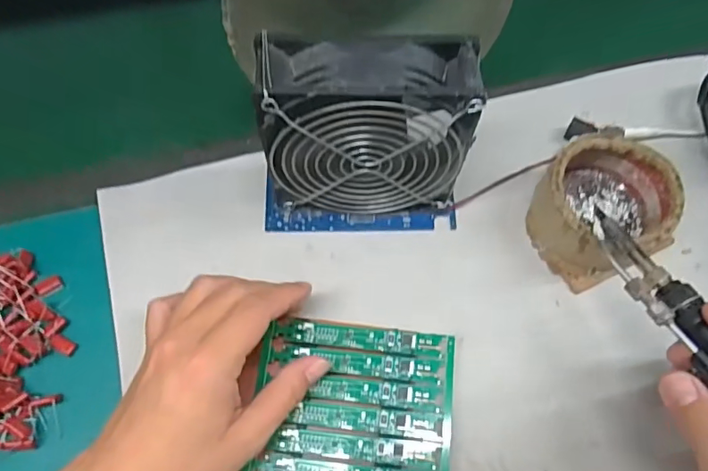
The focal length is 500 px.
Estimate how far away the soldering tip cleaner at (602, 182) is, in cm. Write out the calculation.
Endpoints: (532, 245), (675, 167)
Real size ~ 11.0 cm
Size in pixels = sqrt((675 - 532)**2 + (245 - 167)**2) = 163 px
Depth = focal length * real size / size in pixels = 500 * 11.0 / 163 = 33.7 cm
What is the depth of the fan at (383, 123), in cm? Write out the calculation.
Endpoints: (256, 103), (486, 103)
Real size ~ 14.2 cm
Size in pixels = 486 - 256 = 230 px
Depth = focal length * real size / size in pixels = 500 * 14.2 / 230 = 30.9 cm
